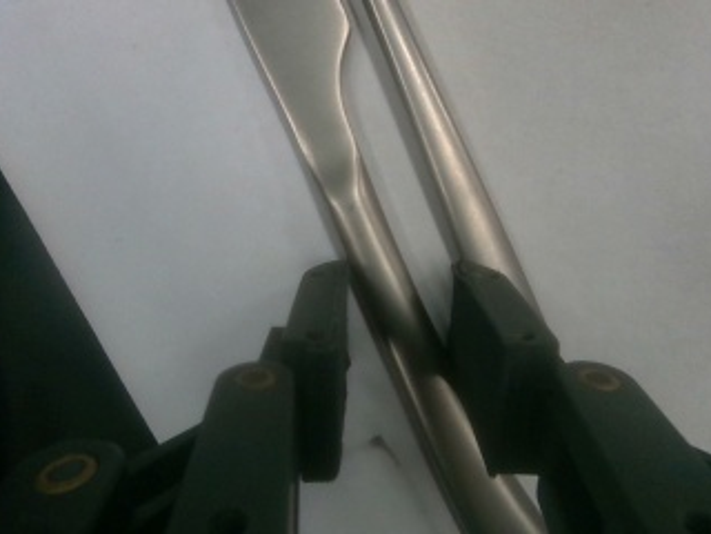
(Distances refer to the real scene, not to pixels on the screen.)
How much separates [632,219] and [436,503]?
0.079 m

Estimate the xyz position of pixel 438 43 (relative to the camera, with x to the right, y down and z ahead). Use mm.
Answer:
(18, -49, 106)

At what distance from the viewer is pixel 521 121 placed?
108 mm

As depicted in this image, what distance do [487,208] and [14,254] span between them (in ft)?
0.353

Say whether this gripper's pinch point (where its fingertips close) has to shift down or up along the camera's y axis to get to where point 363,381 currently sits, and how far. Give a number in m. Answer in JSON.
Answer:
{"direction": "down", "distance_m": 0.019}

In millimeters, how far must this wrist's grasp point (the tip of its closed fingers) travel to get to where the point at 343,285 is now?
29

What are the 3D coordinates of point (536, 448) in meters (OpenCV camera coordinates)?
(0.027, 0.027, 0.071)

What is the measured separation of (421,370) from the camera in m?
0.093

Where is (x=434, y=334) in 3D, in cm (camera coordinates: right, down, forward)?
(1.5, 1.3, 9.4)

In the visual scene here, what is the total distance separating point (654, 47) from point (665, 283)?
0.174 ft

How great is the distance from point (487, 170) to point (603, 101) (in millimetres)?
30

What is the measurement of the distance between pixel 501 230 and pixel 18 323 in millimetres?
112

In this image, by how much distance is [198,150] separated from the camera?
0.108m

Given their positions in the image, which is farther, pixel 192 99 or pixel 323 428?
pixel 192 99

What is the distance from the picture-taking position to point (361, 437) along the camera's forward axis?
0.371 feet

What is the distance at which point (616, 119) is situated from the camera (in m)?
0.108

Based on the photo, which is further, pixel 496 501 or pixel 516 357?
pixel 496 501

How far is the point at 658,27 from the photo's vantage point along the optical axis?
4.15 inches

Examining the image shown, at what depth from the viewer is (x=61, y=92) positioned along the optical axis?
0.106 meters

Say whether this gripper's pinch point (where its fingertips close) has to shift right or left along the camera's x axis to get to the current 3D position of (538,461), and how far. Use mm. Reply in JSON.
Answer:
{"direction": "right", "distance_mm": 18}

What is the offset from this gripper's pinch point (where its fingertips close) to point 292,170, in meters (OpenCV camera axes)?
(-0.023, -0.028, -0.004)

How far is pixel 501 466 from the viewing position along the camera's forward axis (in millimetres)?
73

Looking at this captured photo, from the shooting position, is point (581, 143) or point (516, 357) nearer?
point (516, 357)

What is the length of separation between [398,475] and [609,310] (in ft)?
0.205

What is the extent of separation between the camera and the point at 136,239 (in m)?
0.109
